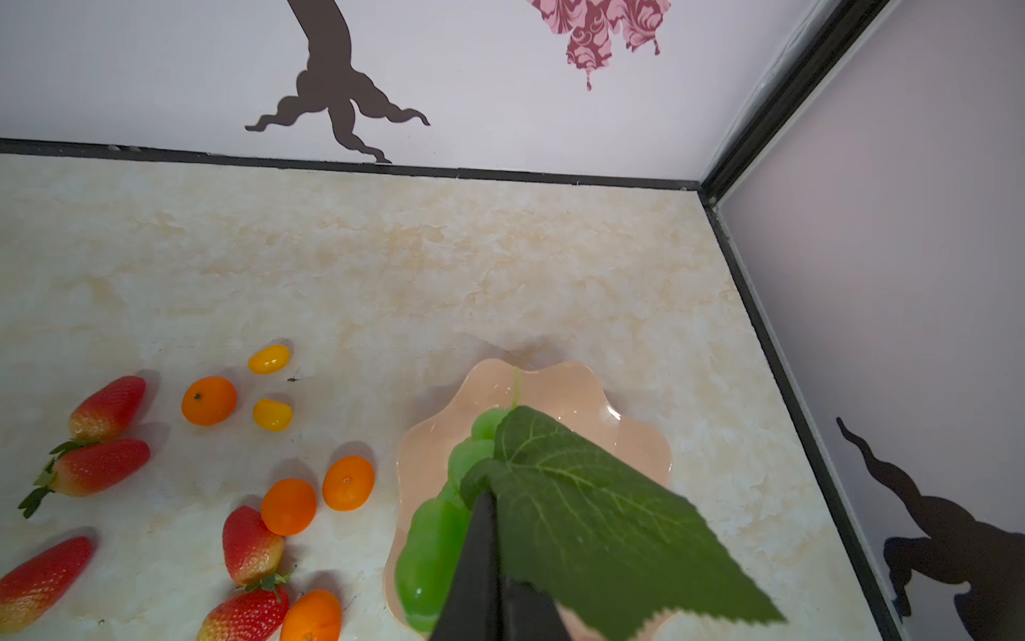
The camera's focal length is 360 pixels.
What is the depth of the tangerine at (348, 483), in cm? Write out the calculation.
Real size ~ 4.3 cm
Edge pixels: (326, 476), (371, 491)
Size in the image = sqrt((371 - 326)**2 + (491 - 476)**2) = 47 px
Depth = focal length * real size / size in the image = 360 * 4.3 / 47 = 32.9 cm
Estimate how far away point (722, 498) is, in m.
0.380
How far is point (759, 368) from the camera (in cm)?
46.2
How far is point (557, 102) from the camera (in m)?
0.511
